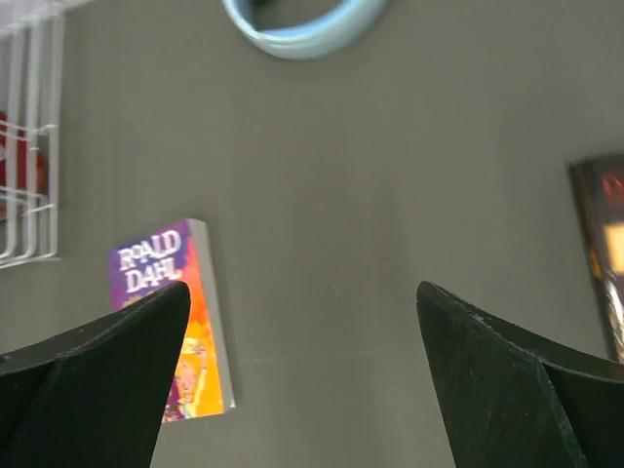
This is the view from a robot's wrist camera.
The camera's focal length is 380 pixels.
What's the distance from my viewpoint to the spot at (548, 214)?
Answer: 31.7 centimeters
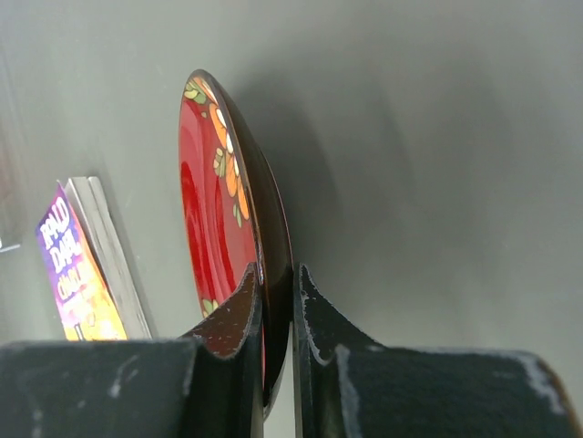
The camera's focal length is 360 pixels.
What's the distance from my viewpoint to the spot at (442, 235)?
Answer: 15.3 centimeters
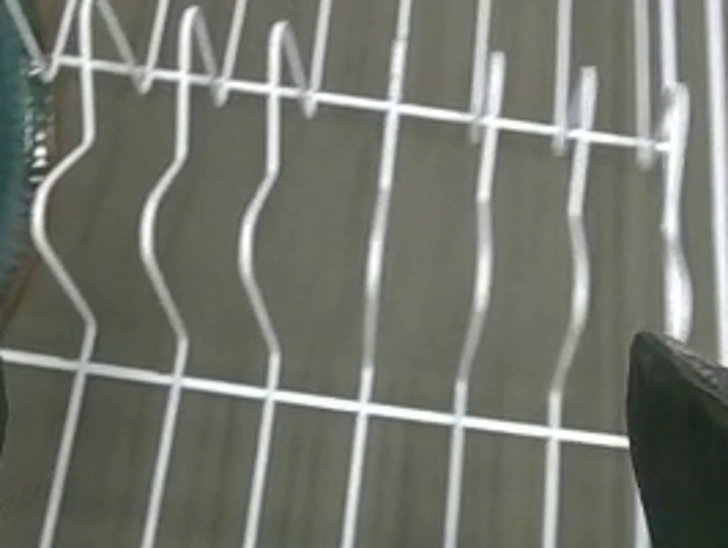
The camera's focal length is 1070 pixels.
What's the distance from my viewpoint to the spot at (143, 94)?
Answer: 38.8 centimeters
